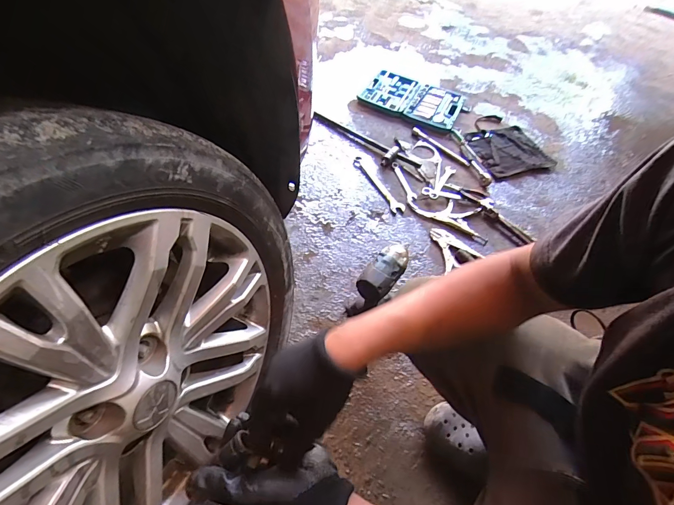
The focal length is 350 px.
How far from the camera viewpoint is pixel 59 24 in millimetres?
353

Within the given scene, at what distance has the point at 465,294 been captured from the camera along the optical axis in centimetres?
38.0

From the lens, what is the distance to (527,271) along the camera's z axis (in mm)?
384

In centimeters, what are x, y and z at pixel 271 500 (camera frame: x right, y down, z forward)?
(-6.1, 22.8, 32.4)

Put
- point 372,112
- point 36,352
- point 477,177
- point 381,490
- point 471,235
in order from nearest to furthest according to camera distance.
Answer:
point 36,352
point 381,490
point 471,235
point 477,177
point 372,112

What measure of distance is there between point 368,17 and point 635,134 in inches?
50.12

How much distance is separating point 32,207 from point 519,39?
6.907ft

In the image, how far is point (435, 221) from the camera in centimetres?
104.5

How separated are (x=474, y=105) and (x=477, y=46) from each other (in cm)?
48.8

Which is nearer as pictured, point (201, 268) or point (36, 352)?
point (36, 352)

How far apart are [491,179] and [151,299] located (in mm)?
1108

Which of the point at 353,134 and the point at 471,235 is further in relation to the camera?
the point at 353,134

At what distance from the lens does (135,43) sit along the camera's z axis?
369 millimetres

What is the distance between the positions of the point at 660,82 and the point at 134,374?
7.732 ft

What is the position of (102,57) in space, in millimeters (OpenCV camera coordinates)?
(-255, -212, 383)

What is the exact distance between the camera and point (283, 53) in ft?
1.122

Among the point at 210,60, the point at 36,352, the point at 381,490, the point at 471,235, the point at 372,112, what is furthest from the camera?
the point at 372,112

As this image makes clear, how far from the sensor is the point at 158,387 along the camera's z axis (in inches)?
14.36

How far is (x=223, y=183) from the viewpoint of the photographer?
0.365m

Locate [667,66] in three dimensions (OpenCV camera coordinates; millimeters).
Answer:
(1649, -928, 1754)

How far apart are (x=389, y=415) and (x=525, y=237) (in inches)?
25.86

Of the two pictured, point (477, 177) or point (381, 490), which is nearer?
point (381, 490)

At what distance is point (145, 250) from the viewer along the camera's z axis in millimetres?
318
